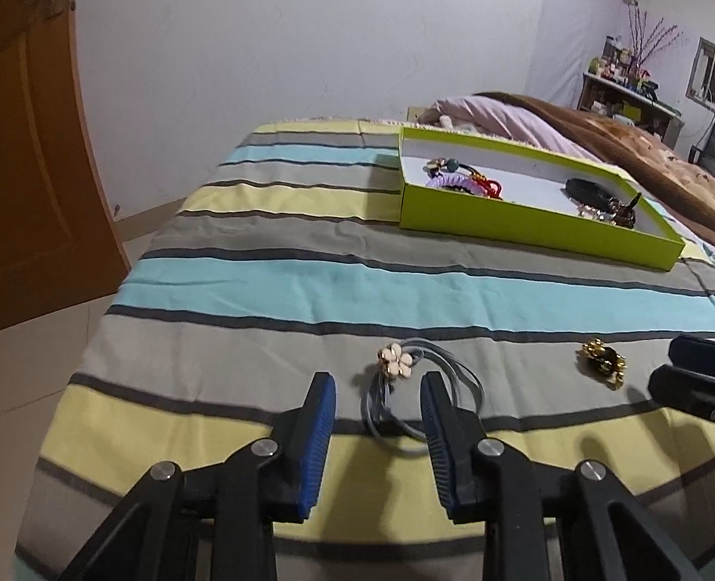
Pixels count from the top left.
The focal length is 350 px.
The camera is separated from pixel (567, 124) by 60.1 centimeters.
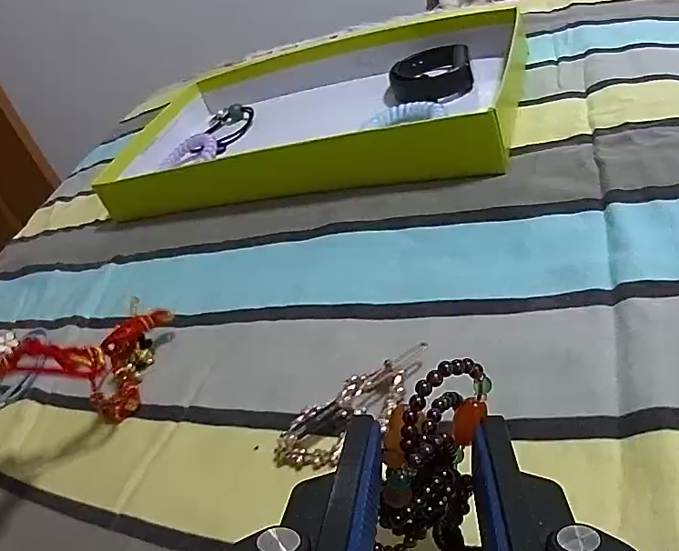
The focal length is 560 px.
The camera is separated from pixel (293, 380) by 21.1 centimeters.
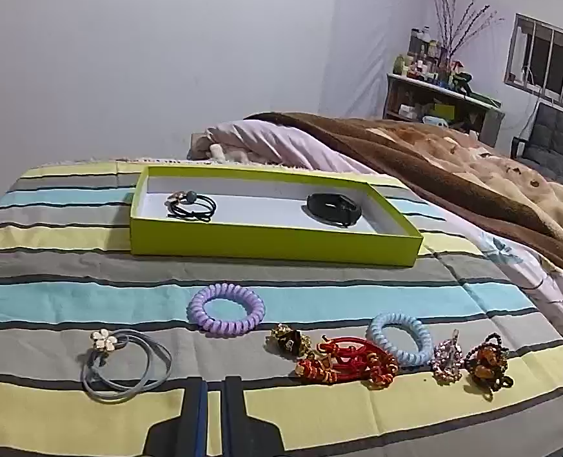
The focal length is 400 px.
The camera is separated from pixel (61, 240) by 33.0 centimeters.
